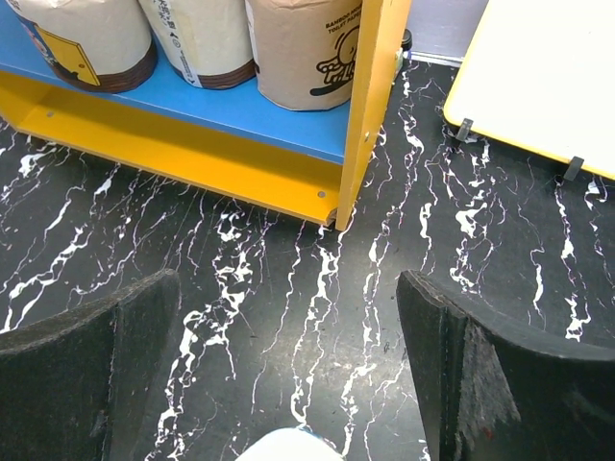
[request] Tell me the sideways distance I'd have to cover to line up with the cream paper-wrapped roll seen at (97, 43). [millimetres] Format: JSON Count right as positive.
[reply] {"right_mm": -170}
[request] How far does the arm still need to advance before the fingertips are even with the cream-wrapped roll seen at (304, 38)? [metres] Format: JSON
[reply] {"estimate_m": 0.224}
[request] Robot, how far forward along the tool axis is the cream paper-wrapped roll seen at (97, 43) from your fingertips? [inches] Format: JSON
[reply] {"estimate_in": 10.0}
